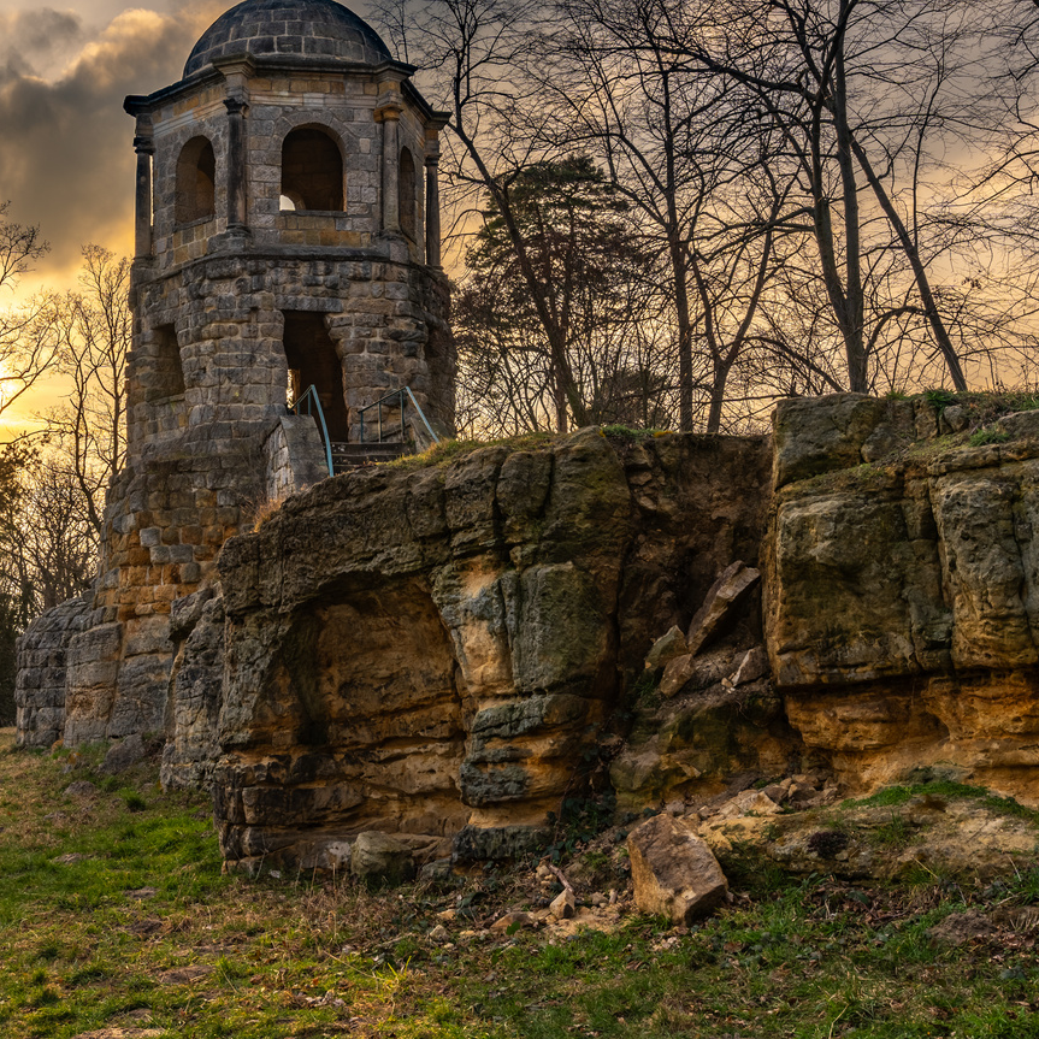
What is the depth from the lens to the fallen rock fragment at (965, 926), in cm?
628.5
